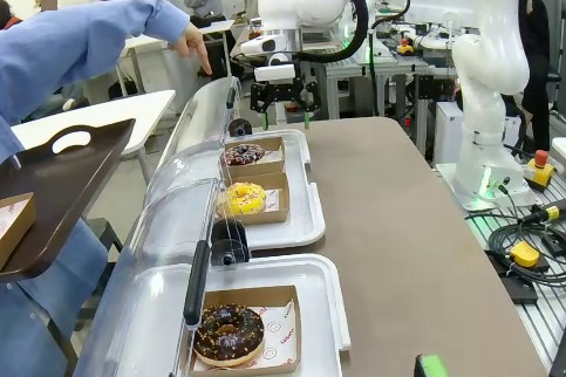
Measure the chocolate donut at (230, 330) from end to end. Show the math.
Real span ≈ 8.2 cm
Endpoints: (196, 335), (263, 335)
Apparent span = 263 - 196 = 67 px
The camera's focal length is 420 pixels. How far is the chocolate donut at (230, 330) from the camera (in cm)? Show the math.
Distance = focal length × real span / apparent span = 420 × 8.2 / 67 = 51.4 cm
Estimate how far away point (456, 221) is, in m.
0.682
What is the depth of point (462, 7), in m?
2.025
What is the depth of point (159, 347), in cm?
53.4
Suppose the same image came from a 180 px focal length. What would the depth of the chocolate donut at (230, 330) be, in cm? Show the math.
Distance = focal length × real span / apparent span = 180 × 8.2 / 67 = 22.0 cm
